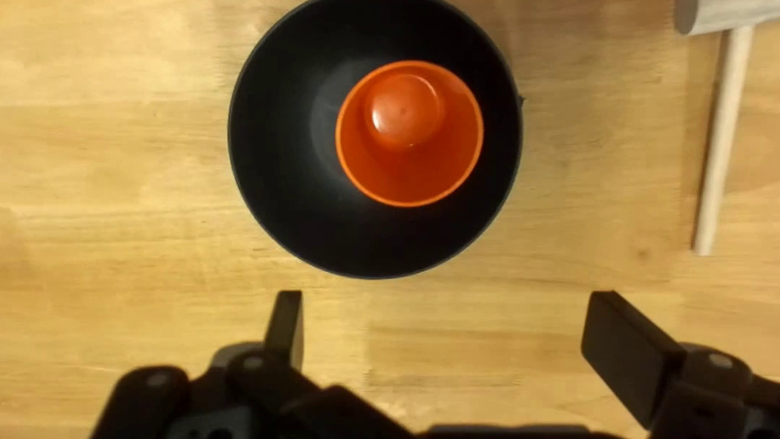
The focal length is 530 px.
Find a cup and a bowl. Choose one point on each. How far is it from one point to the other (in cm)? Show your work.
Cup: at (410, 169), depth ≈ 35.3 cm
Bowl: at (285, 158), depth ≈ 36.8 cm
Offset in the image plane ≈ 8.6 cm
Depth offset = 36.8 - 35.3 = 1.5 cm
Total distance = sqrt(offset in the image plane^2 + depth offset^2) = sqrt(8.6^2 + 1.5^2) = 8.7 cm
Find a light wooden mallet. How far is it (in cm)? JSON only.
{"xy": [724, 137], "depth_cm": 34.9}
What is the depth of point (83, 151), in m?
0.41
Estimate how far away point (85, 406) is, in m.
0.53
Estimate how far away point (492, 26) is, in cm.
34.5
